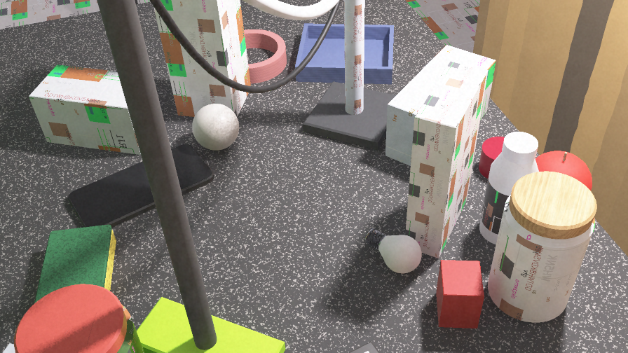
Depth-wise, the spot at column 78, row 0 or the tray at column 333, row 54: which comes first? The tray at column 333, row 54
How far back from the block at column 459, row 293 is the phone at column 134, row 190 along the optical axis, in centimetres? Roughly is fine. About 17 centimetres
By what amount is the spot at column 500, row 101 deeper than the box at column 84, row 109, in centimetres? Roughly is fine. About 53 centimetres
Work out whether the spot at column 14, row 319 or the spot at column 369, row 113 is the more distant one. The spot at column 369, row 113
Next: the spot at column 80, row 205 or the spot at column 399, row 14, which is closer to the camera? The spot at column 80, row 205
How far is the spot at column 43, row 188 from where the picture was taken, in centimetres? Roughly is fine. About 76 centimetres
